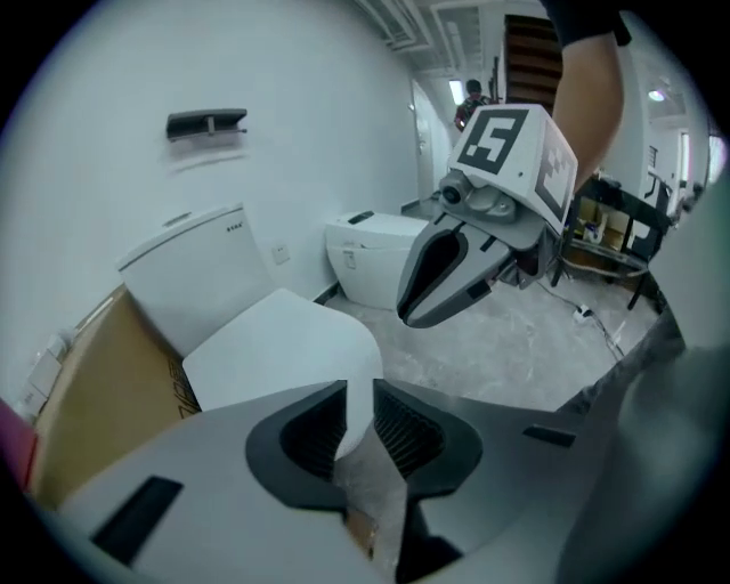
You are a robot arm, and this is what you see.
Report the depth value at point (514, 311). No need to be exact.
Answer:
around 87 centimeters
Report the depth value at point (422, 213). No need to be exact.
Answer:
around 214 centimeters
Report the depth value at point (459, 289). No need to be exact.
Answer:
around 11 centimeters
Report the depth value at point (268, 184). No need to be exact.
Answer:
around 65 centimeters
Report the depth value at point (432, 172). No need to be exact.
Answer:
around 291 centimeters
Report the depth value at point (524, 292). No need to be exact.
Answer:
around 101 centimeters
